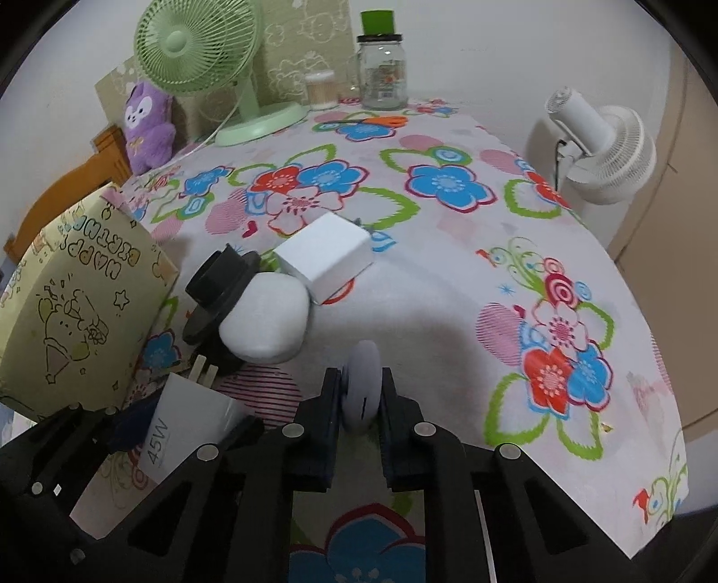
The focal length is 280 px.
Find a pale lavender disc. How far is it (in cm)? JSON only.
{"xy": [362, 386], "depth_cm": 9.0}
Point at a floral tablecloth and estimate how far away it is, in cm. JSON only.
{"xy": [449, 292], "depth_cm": 15.4}
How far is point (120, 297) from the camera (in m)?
0.130
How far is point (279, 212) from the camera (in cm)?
21.5
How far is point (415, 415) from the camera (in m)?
0.087
